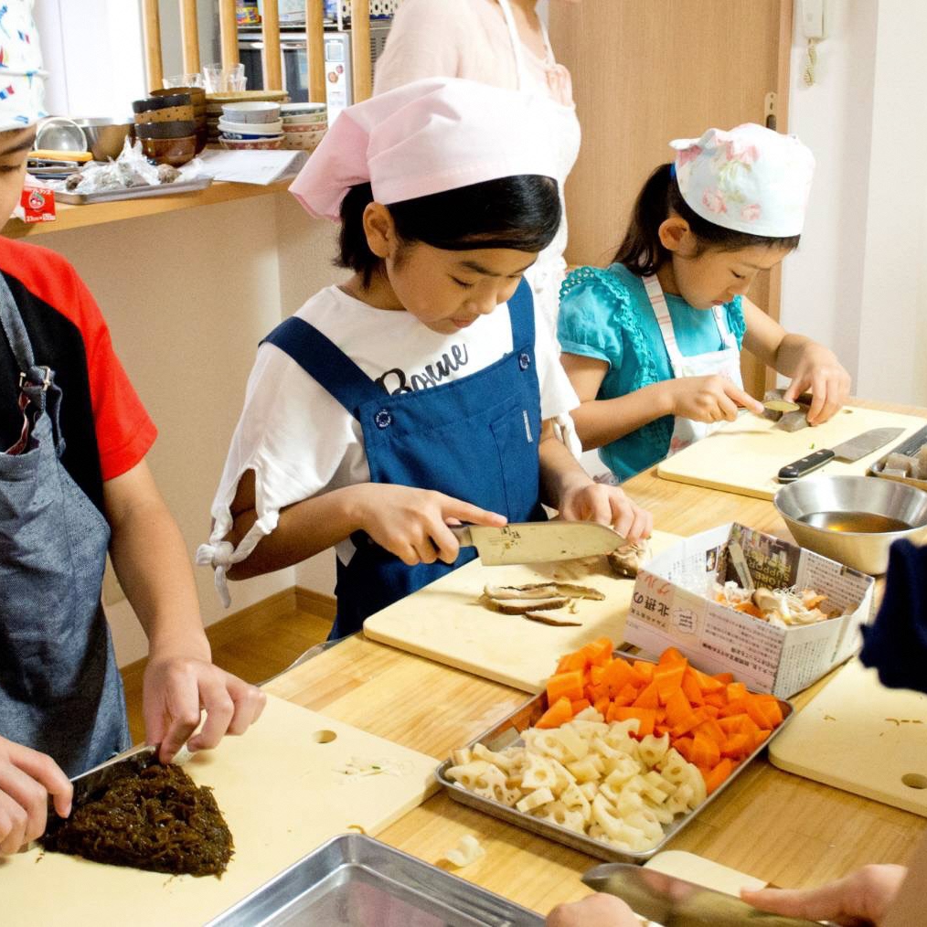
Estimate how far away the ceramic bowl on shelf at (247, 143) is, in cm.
268.9
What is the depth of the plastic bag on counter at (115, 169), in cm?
240.0
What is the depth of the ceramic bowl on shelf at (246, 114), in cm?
268.9
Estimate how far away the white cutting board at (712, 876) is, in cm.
89.2
